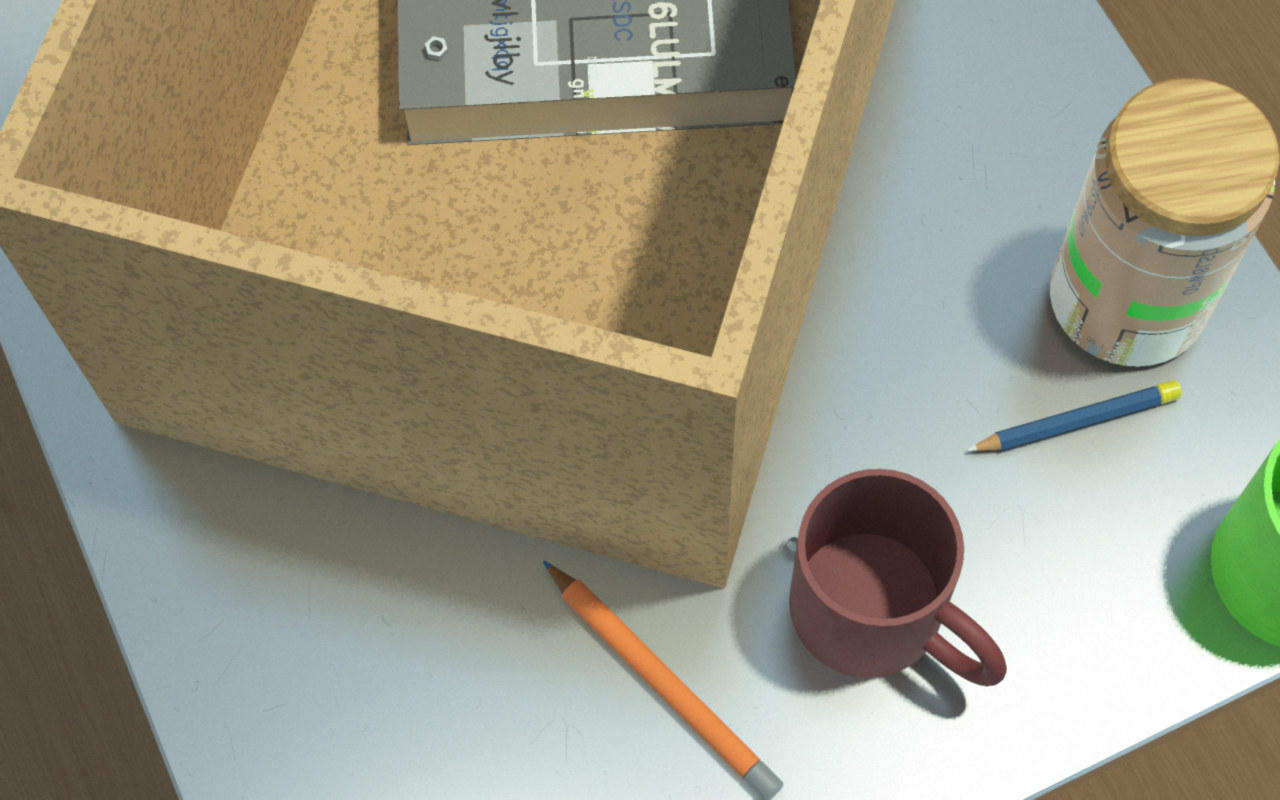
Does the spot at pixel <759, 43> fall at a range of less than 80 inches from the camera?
Yes

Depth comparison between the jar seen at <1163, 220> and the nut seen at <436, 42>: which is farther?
The nut

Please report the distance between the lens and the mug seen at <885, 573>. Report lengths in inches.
37.2 inches

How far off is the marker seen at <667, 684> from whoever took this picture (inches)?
36.2 inches

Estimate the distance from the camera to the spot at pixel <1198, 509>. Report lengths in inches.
37.8 inches

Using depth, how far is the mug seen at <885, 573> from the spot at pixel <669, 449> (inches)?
7.0 inches

